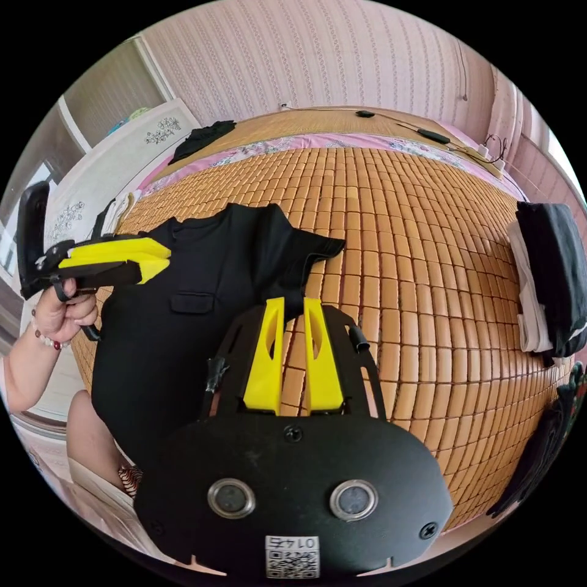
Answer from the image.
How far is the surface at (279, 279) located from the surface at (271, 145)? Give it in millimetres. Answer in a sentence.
The distance separating the surface at (279, 279) and the surface at (271, 145) is roughly 593 millimetres.
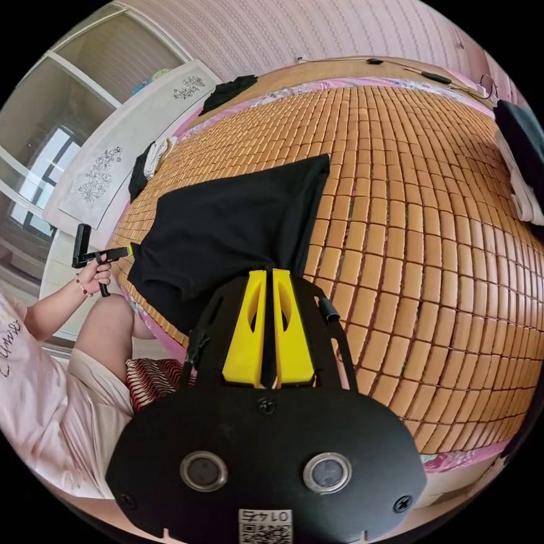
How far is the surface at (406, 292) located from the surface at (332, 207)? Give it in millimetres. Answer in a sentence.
The distance separating the surface at (406, 292) and the surface at (332, 207) is roughly 148 millimetres.
